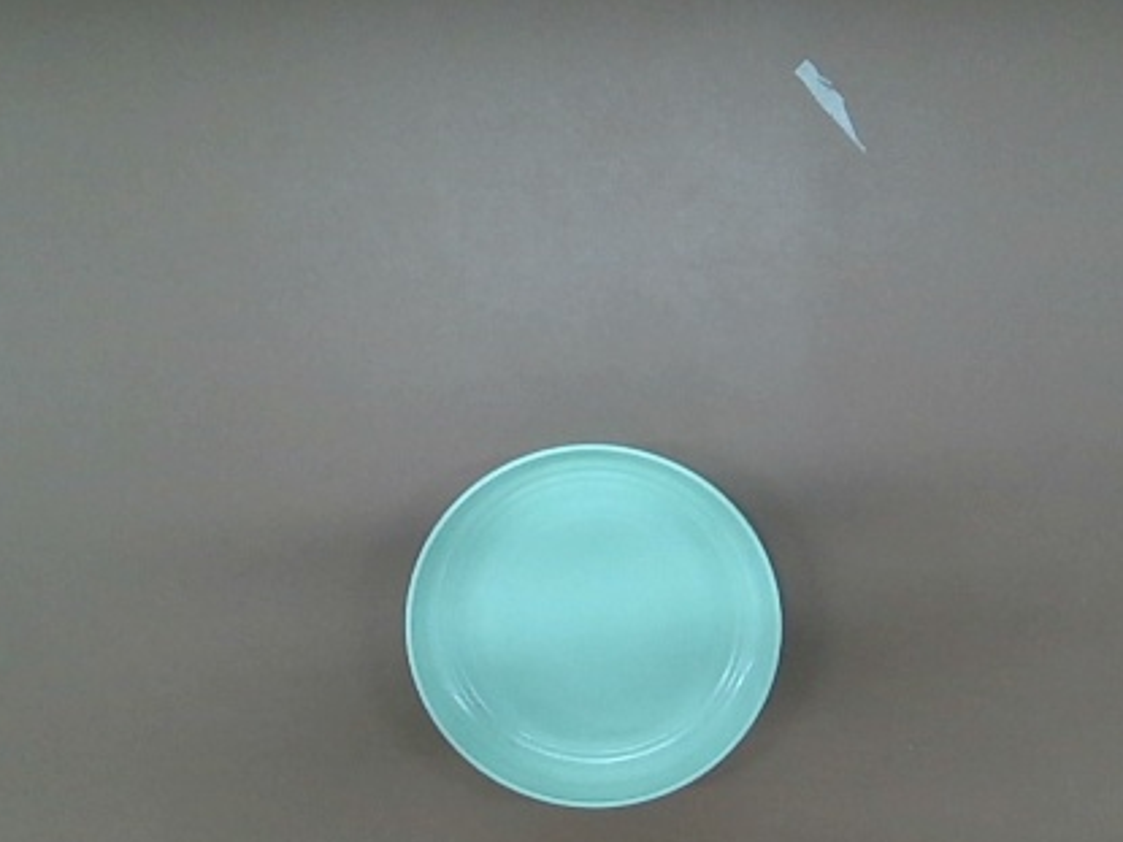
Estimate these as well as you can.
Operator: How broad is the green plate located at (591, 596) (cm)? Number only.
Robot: 19.8
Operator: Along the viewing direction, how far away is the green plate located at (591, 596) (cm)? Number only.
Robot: 57.0
